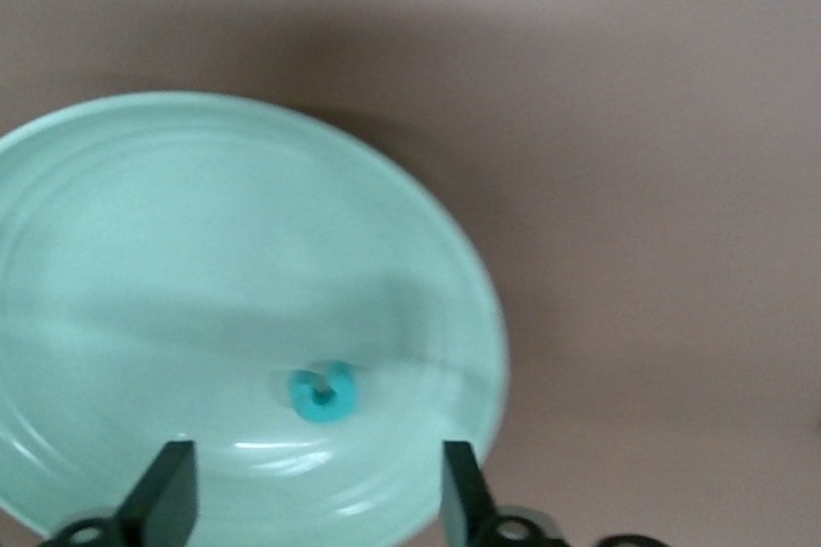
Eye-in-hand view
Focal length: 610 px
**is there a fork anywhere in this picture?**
no, there isn't one

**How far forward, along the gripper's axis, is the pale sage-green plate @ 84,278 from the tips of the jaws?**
5.5 cm more.

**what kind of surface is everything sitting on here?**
it's a plain, brownish-pink surface.

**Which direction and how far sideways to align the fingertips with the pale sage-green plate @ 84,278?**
8.6 cm left, more or less.

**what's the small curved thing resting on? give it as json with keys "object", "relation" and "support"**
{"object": "small blue curved piece", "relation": "on", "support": "light green plate"}

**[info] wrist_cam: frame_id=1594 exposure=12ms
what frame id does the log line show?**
1594

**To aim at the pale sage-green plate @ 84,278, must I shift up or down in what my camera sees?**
Should be up.

